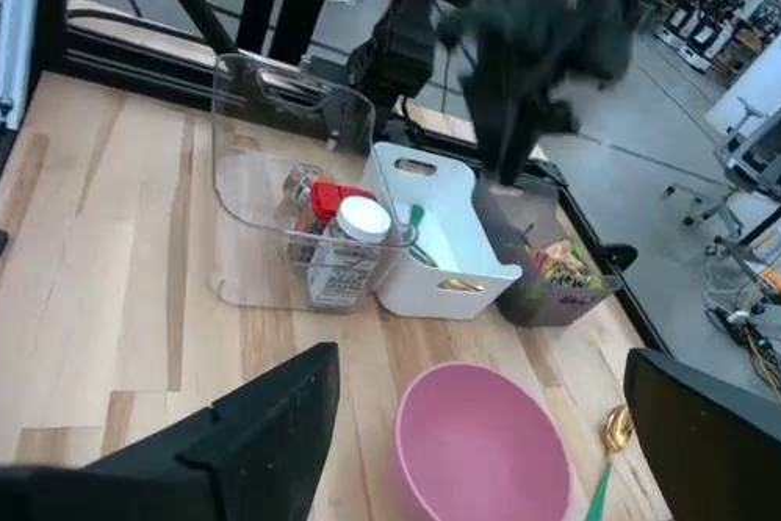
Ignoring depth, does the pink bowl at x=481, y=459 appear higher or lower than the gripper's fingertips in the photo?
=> lower
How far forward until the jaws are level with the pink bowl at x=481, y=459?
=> 25.7 centimeters
